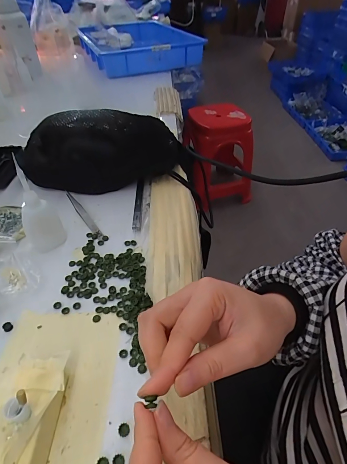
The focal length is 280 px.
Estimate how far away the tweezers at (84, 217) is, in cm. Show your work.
Opposite edges: (66, 191), (100, 237)
Physical size across the view: about 8.4 cm
Size in the image = sqrt((100 - 66)^2 + (237 - 191)^2) = 57 px
Depth = focal length * physical size / size in the image = 280 * 8.4 / 57 = 41.3 cm
